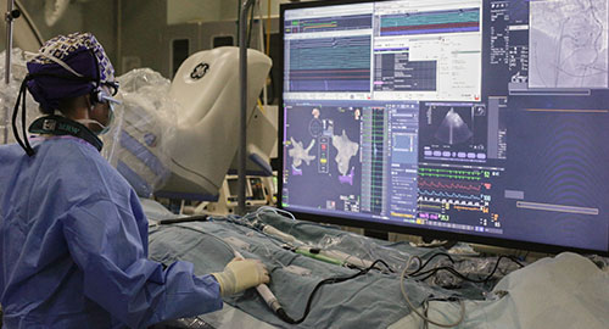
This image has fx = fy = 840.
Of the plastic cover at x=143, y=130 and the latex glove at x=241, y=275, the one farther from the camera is the plastic cover.
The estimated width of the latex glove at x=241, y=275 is 0.3 ft.
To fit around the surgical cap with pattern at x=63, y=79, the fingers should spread 0.6 ft.
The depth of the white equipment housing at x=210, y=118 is 12.1 ft.
